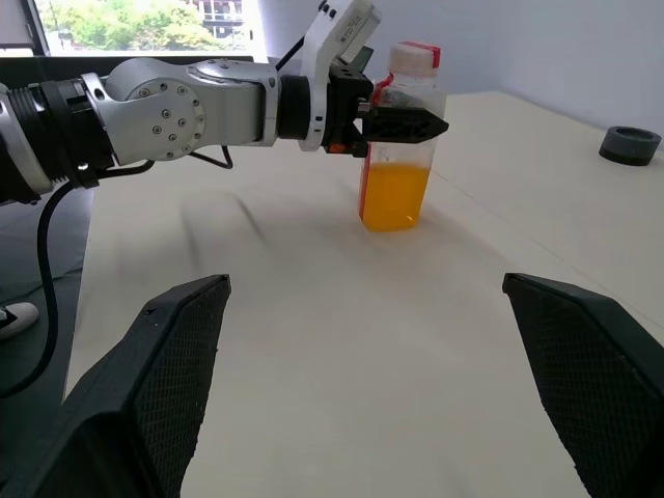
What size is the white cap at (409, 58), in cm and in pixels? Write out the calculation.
Actual span ≈ 3.9 cm
Edge pixels: (390, 55), (440, 63)
Span in pixels = sqrt((440 - 390)^2 + (63 - 55)^2) = 51 px
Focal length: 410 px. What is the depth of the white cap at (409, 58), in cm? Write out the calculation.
Distance = focal length * actual span / span in pixels = 410 * 3.9 / 51 = 31.4 cm
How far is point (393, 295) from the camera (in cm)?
31.3
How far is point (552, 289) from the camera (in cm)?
8.5
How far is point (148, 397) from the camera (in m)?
0.06
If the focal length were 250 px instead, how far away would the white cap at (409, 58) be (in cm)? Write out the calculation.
Distance = focal length * actual span / span in pixels = 250 * 3.9 / 51 = 19.1 cm
